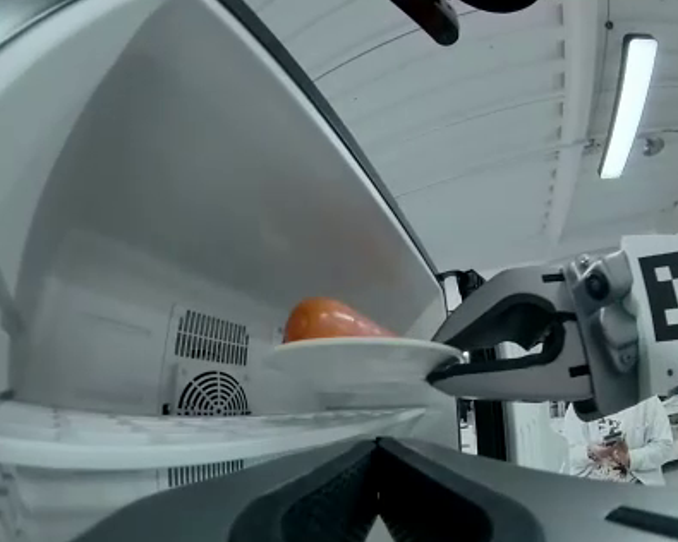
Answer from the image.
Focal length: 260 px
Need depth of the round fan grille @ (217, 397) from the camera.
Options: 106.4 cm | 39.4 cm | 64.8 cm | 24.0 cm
24.0 cm
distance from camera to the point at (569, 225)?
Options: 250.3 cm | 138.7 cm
250.3 cm
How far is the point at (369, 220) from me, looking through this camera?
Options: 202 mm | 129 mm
202 mm
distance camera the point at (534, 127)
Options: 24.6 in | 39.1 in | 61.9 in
61.9 in
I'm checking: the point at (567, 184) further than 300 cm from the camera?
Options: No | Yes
No
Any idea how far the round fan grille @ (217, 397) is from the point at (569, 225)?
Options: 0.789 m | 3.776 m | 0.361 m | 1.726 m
3.776 m
